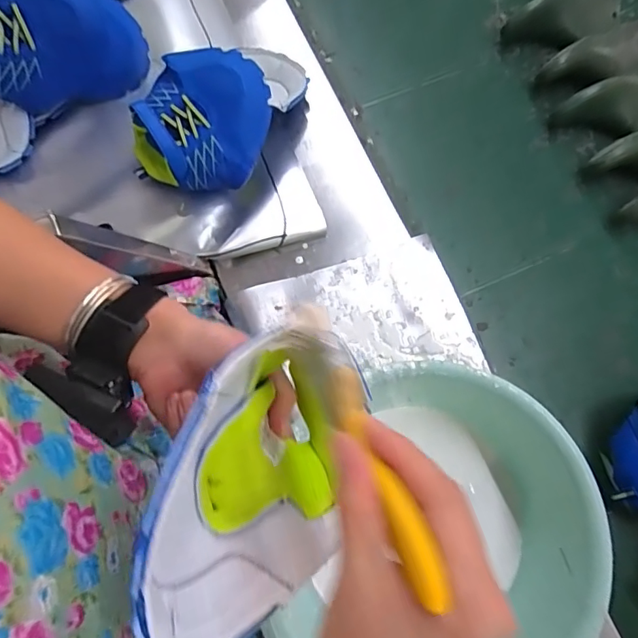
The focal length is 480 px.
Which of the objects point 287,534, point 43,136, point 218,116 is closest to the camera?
point 287,534

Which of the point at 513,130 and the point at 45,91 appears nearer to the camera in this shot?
the point at 45,91

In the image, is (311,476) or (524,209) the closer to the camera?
(311,476)

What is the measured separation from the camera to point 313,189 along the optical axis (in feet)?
2.004

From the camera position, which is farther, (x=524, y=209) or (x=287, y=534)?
(x=524, y=209)

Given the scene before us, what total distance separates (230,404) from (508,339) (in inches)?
17.20

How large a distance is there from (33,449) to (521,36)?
79.0cm

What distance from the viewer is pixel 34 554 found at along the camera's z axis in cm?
20.1

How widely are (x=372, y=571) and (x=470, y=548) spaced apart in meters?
0.039

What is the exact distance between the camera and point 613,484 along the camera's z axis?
516 millimetres

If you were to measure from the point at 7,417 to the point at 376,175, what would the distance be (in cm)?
52.5

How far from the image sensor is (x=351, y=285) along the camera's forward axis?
58.5 cm

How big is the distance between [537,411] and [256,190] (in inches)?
16.27

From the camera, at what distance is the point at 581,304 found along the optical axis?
609 millimetres

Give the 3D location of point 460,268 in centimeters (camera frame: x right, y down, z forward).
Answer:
(18.5, -6.6, 61.0)

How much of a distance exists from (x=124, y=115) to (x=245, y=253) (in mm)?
245

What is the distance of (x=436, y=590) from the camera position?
16.8cm

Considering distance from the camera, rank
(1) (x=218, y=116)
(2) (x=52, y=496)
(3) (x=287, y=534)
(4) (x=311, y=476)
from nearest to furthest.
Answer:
(2) (x=52, y=496), (3) (x=287, y=534), (4) (x=311, y=476), (1) (x=218, y=116)

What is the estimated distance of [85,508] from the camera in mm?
237

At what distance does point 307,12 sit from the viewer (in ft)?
2.402

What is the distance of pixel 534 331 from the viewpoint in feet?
1.983

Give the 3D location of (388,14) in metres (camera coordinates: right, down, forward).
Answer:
(0.107, -0.461, 0.717)

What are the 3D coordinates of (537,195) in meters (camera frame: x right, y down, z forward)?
(0.300, -0.169, 0.634)
